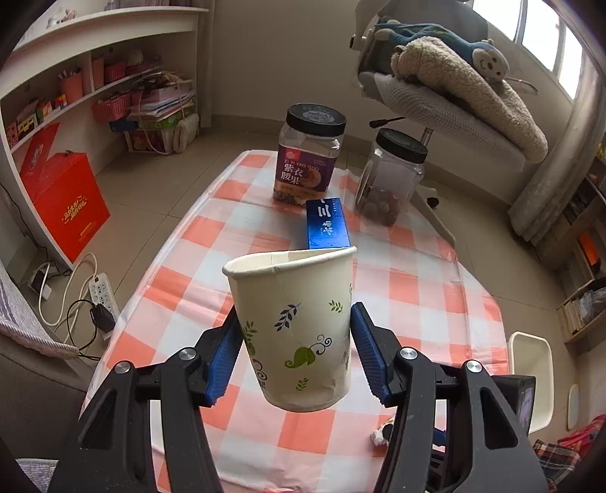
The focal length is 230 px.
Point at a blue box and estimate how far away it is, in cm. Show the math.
Position in the image: (328, 224)
Opposite edges: (306, 224), (345, 222)
Size in the image = sqrt((345 - 306)**2 + (224 - 222)**2) = 39 px
Actual size ~ 5.7 cm
Depth = focal length * actual size / size in the image = 230 * 5.7 / 39 = 33.6 cm
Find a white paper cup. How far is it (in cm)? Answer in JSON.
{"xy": [295, 326], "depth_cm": 9.0}
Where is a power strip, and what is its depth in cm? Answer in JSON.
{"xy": [102, 296], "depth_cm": 46.8}
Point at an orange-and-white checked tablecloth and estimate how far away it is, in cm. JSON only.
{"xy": [242, 228], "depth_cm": 37.2}
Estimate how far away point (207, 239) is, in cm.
34.6
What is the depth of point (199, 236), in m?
0.350
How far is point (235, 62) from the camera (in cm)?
87.9
